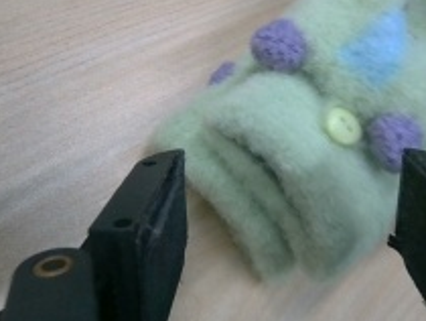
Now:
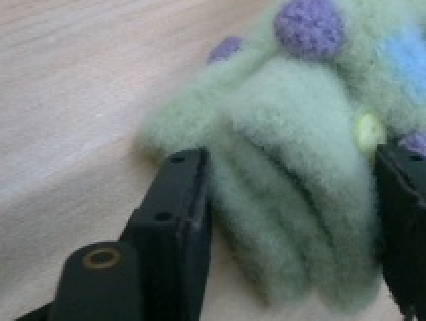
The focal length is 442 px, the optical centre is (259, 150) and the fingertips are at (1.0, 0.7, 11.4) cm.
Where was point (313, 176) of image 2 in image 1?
[272, 156]
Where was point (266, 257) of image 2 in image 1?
[251, 238]
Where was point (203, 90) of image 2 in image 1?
[198, 105]
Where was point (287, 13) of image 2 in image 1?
[258, 34]
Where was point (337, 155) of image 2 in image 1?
[293, 138]
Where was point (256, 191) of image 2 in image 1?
[237, 180]
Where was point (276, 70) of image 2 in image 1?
[252, 81]
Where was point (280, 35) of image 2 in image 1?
[256, 52]
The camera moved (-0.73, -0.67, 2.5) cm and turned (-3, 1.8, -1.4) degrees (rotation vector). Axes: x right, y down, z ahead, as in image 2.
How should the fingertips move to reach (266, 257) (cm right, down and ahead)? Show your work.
Same point in image 1: (251, 238)
Lens distortion: small
Corrected for the turn = (251, 238) rotated by (3, -1.8, 1.4) degrees = (235, 214)
Disparity in y = 214 - 257 = -43 px
Pixels from centre = 214 - 150 = 64 px
Depth = (focal length × move down - pixels from centre × move ahead) / disparity = (442 × (-0.67) - 64 × 2.5) / (-43) = (-296.14 - 160) / (-43) = -456.14 / (-43) = 10.6 cm
Right of the camera = (x - centre x) × depth / focal length = (266 - 259) × 10.6 / 442 = 0.2 cm
Down from the camera = (y - centre y) × depth / focal length = (257 - 150) × 10.6 / 442 = 2.6 cm
Offset = (right, down, depth) - fingertips = (0.2, 2.6, 10.6) - (1.0, 0.7, 11.4) = (-0.8, 1.9, -0.8) cm
Between the fingers? maybe
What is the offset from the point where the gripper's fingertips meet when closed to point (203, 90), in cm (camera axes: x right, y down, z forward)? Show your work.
Same point in image 1: (198, 105)
Lens distortion: small, but the shift is too small to rely on once the turn is undone
Depth by eye ≈ 11.5 cm
Right of the camera = (x - centre x) × depth / focal length = (203 - 259) × 11.5 / 442 = -1.5 cm
Down from the camera = (y - centre y) × depth / focal length = (90 - 150) × 11.5 / 442 = -1.6 cm
Offset = (right, down, depth) - fingertips = (-1.5, -1.6, 11.5) - (1.0, 0.7, 11.4) = (-2.5, -2.3, 0.1) cm
Between the fingers? no
